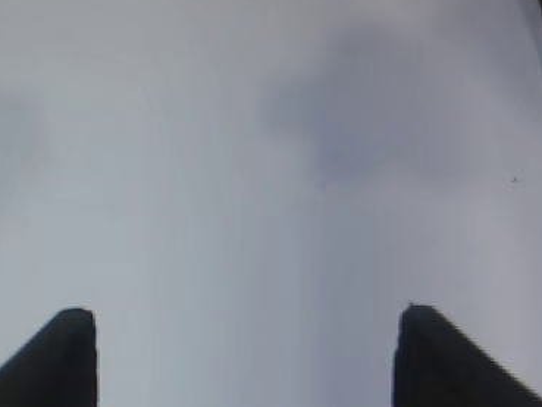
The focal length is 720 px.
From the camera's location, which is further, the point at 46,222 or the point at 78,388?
the point at 46,222

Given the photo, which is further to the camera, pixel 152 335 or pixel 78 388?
pixel 152 335

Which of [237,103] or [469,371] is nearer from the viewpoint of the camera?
[469,371]

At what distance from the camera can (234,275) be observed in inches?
12.21

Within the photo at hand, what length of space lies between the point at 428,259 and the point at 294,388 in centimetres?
8.0

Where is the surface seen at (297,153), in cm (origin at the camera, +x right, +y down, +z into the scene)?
(1.2, -2.2, 31.6)

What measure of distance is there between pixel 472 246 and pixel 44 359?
0.254m

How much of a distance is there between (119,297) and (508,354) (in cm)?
16.8

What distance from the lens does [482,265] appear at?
1.058 ft

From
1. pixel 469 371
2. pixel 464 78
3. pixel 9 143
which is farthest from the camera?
pixel 464 78

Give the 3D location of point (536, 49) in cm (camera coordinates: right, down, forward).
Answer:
(11.9, -7.0, 33.0)

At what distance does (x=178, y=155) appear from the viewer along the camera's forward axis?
310 millimetres

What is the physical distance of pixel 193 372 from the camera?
306 mm

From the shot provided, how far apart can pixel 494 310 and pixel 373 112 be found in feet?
0.329

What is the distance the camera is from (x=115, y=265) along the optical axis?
1.000 ft

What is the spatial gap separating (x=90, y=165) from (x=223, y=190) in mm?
58

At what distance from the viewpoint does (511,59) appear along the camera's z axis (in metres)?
0.329

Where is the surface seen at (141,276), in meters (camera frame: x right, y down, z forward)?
(-0.055, 0.031, 0.306)

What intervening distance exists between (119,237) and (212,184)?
0.045m

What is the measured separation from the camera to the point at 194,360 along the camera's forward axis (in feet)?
1.005

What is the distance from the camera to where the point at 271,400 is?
0.309 m

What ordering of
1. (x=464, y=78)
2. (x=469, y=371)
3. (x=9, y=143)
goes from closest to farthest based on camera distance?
(x=469, y=371)
(x=9, y=143)
(x=464, y=78)

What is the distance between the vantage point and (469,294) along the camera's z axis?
32.1 centimetres
